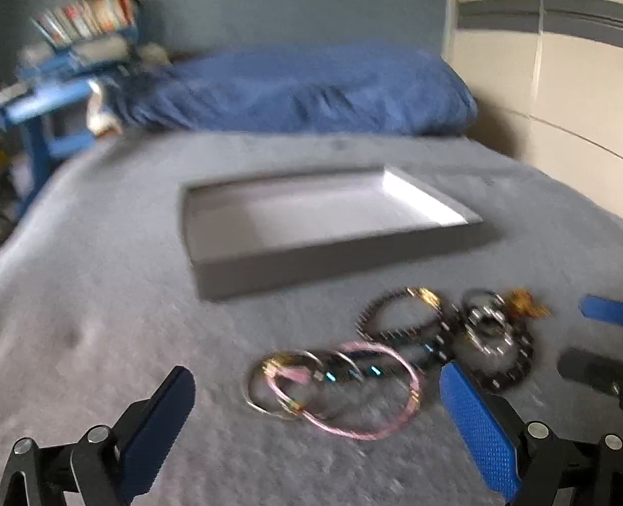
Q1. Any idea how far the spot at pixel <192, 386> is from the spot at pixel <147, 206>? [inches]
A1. 14.0 in.

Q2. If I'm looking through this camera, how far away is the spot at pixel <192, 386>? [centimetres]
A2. 10.2 cm.

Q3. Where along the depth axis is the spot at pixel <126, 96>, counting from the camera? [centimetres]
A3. 80.6 cm.

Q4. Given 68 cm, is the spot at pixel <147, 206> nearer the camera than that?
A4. Yes.

